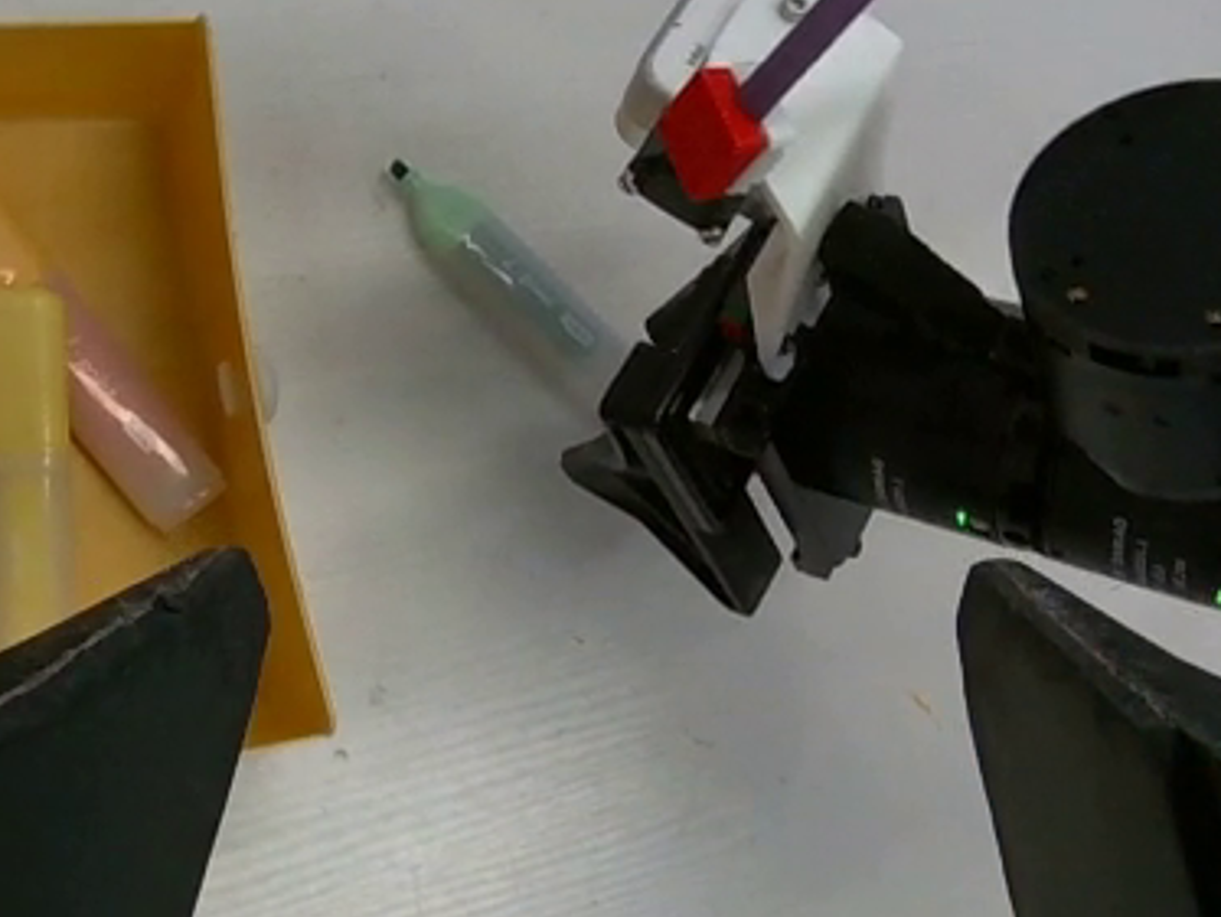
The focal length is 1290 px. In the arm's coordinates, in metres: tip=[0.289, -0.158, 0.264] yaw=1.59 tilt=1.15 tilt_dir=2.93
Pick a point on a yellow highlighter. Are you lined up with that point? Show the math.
Yellow highlighter: at (17, 429)
Spot straight below the gripper: (233, 656)
Error right in the image: about -0.061 m
Error up in the image: about 0.053 m
Image right, in the arm's axes = (cos(yaw), sin(yaw)) = (cos(1.59), sin(1.59)) = (-0.019, 1.000)
Image up, in the arm's axes = (-sin(yaw), cos(yaw)) = (-1.000, -0.019)
Move = error right * image right + error up * image up = -0.061 * (-0.019, 1.000) + 0.053 * (-1.000, -0.019) = (-0.052, -0.062) m
Goal = tip + move = (0.289, -0.158) + (-0.052, -0.062) = (0.237, -0.220) m
Distance to move = sqrt((-0.052)^2 + (-0.062)^2) = 0.081 m
Lined up (within 0.02 m)? 0.081 >= 0.02, so no
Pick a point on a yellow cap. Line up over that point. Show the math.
Yellow cap: at (11, 321)
Spot straight below the gripper: (233, 656)
Error right in the image: about -0.065 m
Error up in the image: about 0.079 m
Image right, in the arm's axes = (cos(yaw), sin(yaw)) = (cos(1.59), sin(1.59)) = (-0.019, 1.000)
Image up, in the arm's axes = (-sin(yaw), cos(yaw)) = (-1.000, -0.019)
Move = error right * image right + error up * image up = -0.065 * (-0.019, 1.000) + 0.079 * (-1.000, -0.019) = (-0.078, -0.067) m
Goal = tip + move = (0.289, -0.158) + (-0.078, -0.067) = (0.211, -0.225) m
Distance to move = sqrt((-0.078)^2 + (-0.067)^2) = 0.103 m
Lined up already (within 0.02 m)? 0.103 >= 0.02, so no
